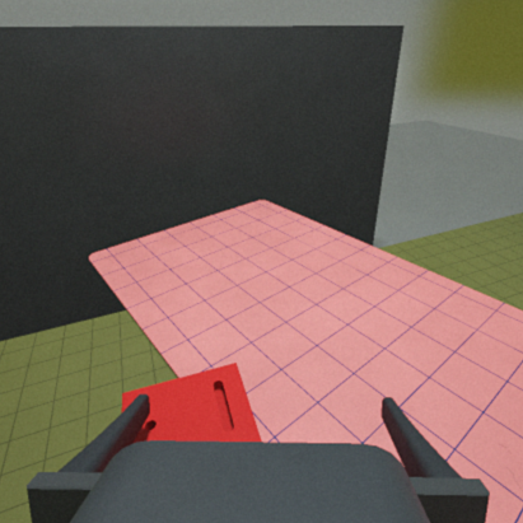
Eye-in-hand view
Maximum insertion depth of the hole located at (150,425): 6 mm
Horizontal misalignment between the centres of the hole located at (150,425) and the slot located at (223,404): 34 mm
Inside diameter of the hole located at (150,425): 5 mm
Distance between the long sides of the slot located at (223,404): 5 mm
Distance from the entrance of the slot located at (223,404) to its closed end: 6 mm
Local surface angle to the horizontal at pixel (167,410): 0°
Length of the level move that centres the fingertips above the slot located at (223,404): 24 mm
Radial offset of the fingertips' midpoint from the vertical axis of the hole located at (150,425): 54 mm
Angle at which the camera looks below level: 31°
